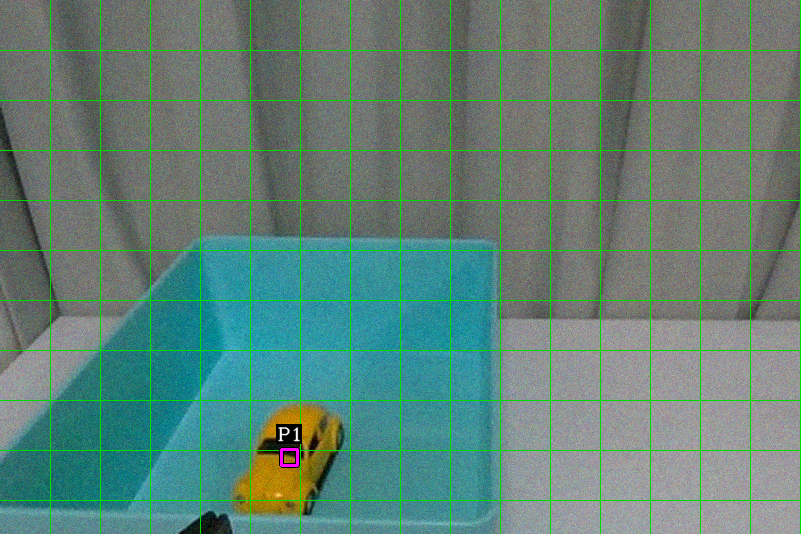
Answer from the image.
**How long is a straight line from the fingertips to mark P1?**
363 mm

